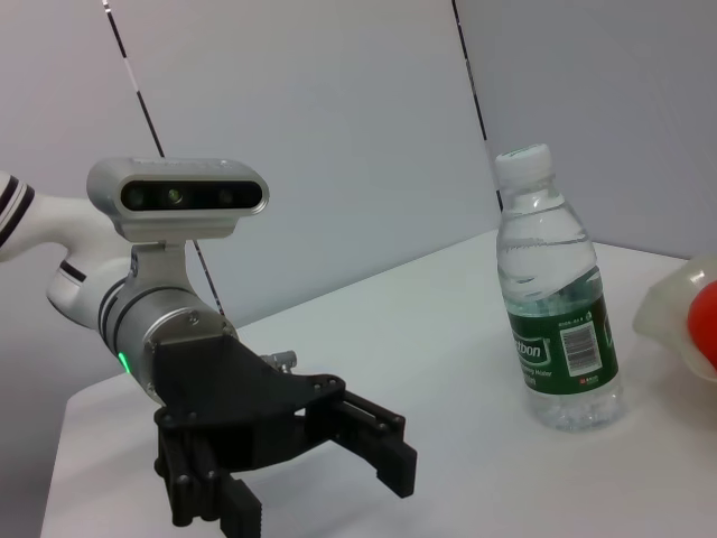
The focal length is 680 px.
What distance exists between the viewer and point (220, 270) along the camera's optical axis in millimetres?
837

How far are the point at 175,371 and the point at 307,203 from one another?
0.529m

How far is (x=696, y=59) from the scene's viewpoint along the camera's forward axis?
556 mm

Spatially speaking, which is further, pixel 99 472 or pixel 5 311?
pixel 5 311

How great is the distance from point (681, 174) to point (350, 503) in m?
0.419

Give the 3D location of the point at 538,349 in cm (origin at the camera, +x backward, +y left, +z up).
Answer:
(-42.0, -10.6, -4.9)

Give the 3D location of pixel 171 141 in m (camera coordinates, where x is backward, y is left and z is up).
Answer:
(-0.788, 0.224, 0.149)

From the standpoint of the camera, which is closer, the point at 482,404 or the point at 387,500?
the point at 387,500

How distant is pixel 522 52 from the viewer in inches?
30.19

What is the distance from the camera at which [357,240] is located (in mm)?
882

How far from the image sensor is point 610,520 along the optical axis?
13.85 inches

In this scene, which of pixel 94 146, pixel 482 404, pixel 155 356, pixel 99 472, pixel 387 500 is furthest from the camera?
pixel 94 146

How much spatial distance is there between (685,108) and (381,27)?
39.0cm

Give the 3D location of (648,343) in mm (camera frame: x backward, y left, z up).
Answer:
(-517, -213, -55)

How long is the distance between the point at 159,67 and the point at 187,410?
1.835 ft

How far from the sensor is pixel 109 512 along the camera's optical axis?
50.3 centimetres

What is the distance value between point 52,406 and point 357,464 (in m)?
0.488

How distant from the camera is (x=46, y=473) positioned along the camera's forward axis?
0.808 meters

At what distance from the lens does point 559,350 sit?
41.3 cm

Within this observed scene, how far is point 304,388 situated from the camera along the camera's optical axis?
13.00 inches

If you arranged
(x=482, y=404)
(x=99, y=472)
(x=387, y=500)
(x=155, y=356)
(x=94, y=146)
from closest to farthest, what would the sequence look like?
1. (x=155, y=356)
2. (x=387, y=500)
3. (x=482, y=404)
4. (x=99, y=472)
5. (x=94, y=146)

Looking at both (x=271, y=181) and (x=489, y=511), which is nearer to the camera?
(x=489, y=511)

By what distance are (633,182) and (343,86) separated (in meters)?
0.360
